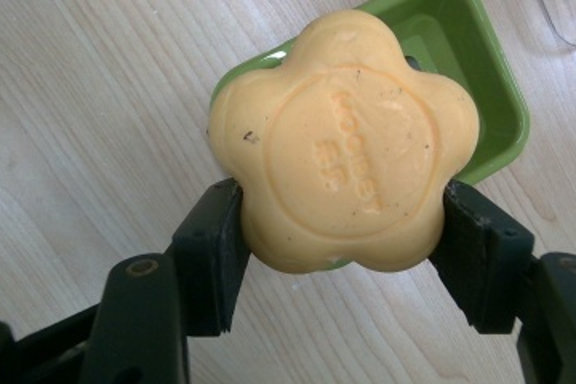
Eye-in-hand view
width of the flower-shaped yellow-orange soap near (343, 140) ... 0.05 m
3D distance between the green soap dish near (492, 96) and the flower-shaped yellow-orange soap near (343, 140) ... 0.13 m
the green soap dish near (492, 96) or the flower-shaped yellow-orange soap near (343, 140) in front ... the flower-shaped yellow-orange soap
